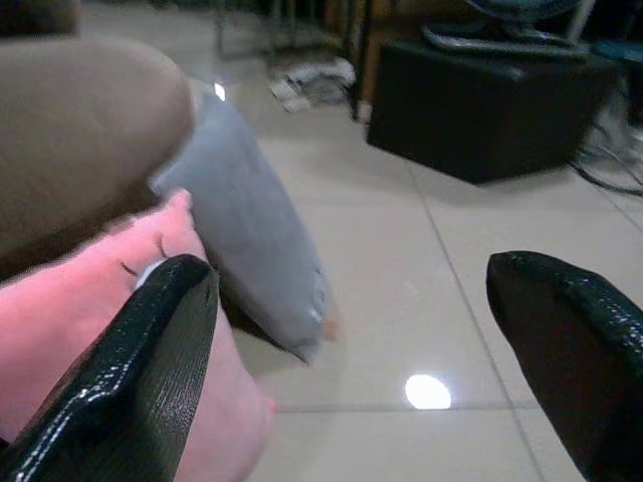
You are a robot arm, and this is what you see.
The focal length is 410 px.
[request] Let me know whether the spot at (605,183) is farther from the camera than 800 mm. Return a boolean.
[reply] true
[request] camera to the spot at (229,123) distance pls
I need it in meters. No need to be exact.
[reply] 0.55 m or so.
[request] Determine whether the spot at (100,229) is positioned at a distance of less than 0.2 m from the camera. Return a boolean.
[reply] false
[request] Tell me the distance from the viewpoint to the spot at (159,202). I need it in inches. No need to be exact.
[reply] The camera is 19 in from the spot at (159,202).
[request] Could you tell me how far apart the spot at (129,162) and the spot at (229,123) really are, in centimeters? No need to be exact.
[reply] I get 15 cm.
